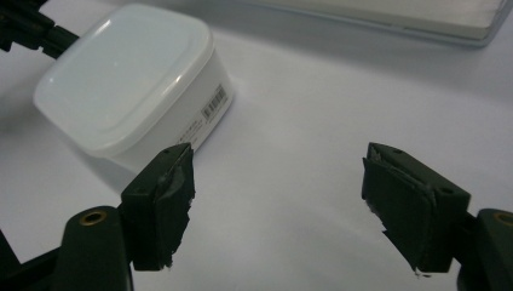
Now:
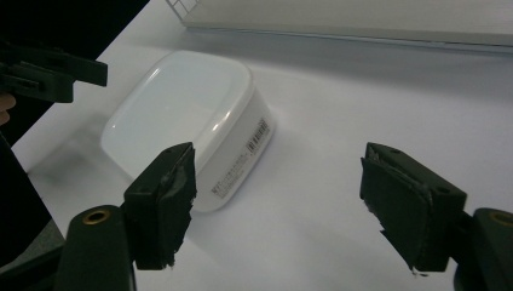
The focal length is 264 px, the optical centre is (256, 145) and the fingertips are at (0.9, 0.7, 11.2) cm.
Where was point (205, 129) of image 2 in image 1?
[152, 92]
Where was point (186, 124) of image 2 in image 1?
[134, 85]
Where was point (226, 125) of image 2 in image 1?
[178, 88]
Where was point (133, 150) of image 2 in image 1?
[72, 109]
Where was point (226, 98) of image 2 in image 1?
[180, 60]
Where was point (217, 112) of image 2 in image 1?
[168, 74]
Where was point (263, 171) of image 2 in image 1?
[218, 141]
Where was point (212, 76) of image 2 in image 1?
[167, 35]
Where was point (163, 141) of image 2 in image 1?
[108, 102]
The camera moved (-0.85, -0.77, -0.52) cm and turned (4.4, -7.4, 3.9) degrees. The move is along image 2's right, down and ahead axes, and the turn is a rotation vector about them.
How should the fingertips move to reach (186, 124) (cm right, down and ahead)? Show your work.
In image 1: (134, 85)
Lens distortion: small
With the camera's turn undone = (134, 85) rotated by (-4.4, 7.4, -3.9) degrees = (172, 115)
Parallax in x = 172 - 186 = -14 px
Pixels from centre = 172 - 256 = -84 px
Depth = (focal length * move right - pixels from centre * move ahead) / parallax = (264 * (-0.85) - (-84) * (-0.52)) / (-14) = (-224.4 - 43.68) / (-14) = -268.08 / (-14) = 19.1 cm
Right of the camera = (x - centre x) * depth / focal length = (186 - 256) * 19.1 / 264 = -5.1 cm
Down from the camera = (y - centre y) * depth / focal length = (124 - 145) * 19.1 / 264 = -1.5 cm
From the fingertips = (right, down, depth) - fingertips = (-5.1, -1.5, 19.1) - (0.9, 0.7, 11.2) = (-6.0, -2.2, 7.9) cm
If I closed now, would that point be between the fingertips? no
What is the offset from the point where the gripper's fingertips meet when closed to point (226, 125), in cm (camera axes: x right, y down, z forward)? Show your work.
In image 1: (178, 88)
Lens distortion: small
With the camera's turn undone = (178, 88) rotated by (-4.4, 7.4, -3.9) degrees = (212, 114)
Parallax in x = 212 - 226 = -14 px
Pixels from centre = 212 - 256 = -44 px
Depth = (focal length * move right - pixels from centre * move ahead) / parallax = (264 * (-0.85) - (-44) * (-0.52)) / (-14) = (-224.4 - 22.88) / (-14) = -247.28 / (-14) = 17.7 cm
Right of the camera = (x - centre x) * depth / focal length = (226 - 256) * 17.7 / 264 = -2.0 cm
Down from the camera = (y - centre y) * depth / focal length = (125 - 145) * 17.7 / 264 = -1.3 cm
From the fingertips = (right, down, depth) - fingertips = (-2.0, -1.3, 17.7) - (0.9, 0.7, 11.2) = (-2.9, -2.0, 6.5) cm
If I closed now, would that point be between the fingertips? no
